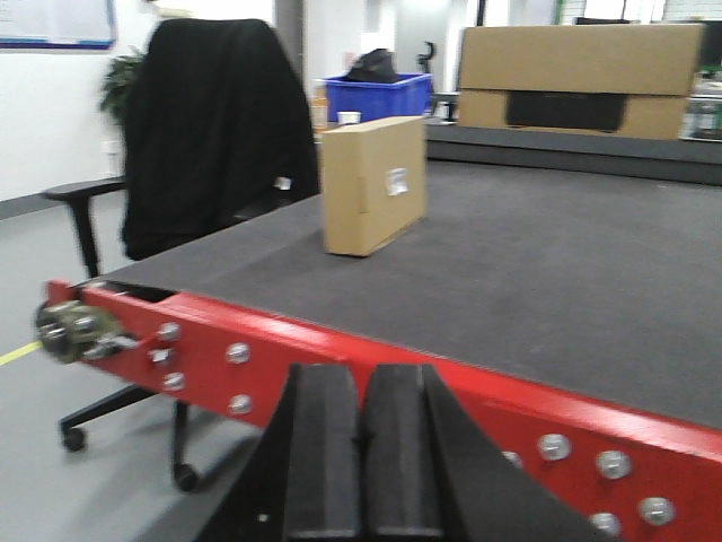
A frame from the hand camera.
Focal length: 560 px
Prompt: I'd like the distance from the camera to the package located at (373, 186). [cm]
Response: 68

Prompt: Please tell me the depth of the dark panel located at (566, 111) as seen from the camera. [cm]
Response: 125

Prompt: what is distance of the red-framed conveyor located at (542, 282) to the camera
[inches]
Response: 24

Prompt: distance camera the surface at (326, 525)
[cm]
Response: 8

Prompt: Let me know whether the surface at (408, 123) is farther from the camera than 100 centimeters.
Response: no

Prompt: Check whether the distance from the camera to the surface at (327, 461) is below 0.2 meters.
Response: yes

